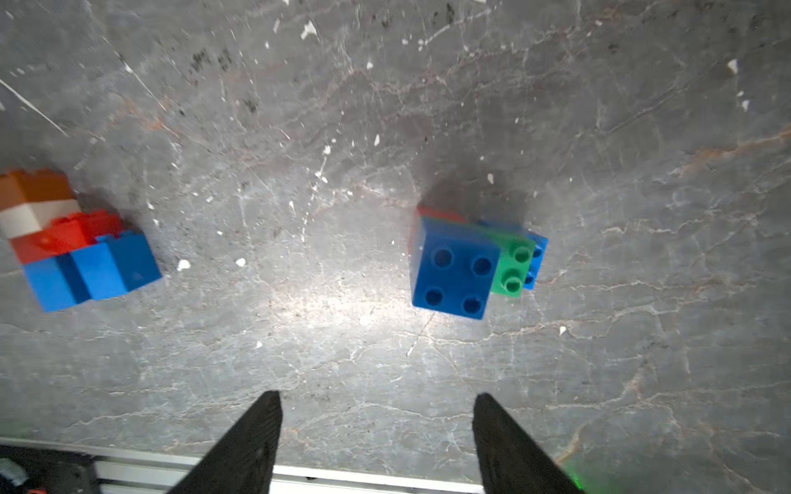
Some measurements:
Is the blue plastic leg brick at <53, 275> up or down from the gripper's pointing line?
down
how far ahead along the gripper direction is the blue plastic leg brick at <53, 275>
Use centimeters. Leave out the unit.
11.7
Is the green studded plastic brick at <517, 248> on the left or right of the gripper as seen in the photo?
right
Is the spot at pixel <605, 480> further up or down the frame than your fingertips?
down
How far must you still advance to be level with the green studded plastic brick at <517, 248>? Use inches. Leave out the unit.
2.9
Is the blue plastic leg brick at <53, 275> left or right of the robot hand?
left
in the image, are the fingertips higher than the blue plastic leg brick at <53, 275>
no
